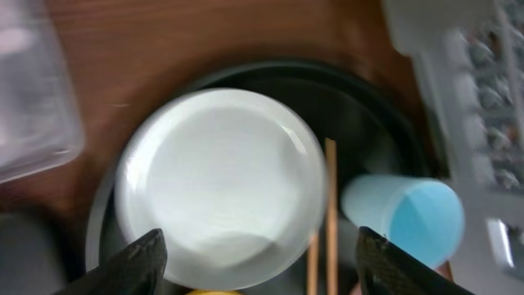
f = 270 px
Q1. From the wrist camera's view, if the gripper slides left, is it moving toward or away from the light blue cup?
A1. away from

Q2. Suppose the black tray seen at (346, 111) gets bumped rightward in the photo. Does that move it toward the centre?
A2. no

